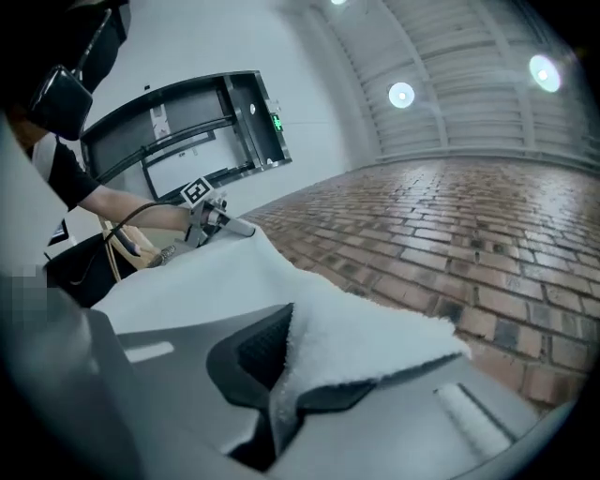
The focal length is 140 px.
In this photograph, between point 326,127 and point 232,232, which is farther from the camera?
point 326,127

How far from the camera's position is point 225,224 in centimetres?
30.0

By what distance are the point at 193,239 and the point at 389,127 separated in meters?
3.835

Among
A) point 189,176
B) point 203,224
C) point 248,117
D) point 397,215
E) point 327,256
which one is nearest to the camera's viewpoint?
point 203,224

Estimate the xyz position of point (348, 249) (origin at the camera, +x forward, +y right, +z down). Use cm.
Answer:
(41.0, 13.9, 3.9)

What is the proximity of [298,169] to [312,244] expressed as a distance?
2.107 meters

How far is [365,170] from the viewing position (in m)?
2.141

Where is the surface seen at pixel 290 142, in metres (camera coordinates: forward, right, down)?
(2.093, -0.190, -1.555)

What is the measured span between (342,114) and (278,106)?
1.443 metres

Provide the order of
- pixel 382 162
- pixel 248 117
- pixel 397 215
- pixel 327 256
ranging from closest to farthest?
pixel 327 256
pixel 397 215
pixel 248 117
pixel 382 162

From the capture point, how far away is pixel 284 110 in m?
1.895

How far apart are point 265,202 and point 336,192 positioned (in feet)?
4.115

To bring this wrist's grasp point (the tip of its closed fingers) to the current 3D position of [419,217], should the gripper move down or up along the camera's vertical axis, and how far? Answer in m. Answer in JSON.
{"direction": "up", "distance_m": 0.120}

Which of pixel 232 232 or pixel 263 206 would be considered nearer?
pixel 232 232

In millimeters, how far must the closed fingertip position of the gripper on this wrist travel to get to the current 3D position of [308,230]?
548

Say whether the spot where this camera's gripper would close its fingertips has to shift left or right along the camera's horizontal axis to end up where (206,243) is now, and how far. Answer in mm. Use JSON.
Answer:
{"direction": "left", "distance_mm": 226}

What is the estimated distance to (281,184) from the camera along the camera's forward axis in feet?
7.143

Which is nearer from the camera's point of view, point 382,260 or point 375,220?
point 382,260

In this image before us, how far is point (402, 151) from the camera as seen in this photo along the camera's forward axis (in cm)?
239.6

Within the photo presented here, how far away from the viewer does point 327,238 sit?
518 mm

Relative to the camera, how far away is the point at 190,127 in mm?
1439

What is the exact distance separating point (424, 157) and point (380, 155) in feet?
3.515

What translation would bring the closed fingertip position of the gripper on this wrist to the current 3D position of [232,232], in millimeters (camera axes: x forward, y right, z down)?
(214, -160, -65)

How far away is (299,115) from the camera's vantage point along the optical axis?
203.1 cm

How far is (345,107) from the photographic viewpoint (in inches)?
93.01

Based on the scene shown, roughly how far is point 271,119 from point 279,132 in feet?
0.814

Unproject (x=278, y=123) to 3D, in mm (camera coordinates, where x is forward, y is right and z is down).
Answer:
(1882, -361, -1803)
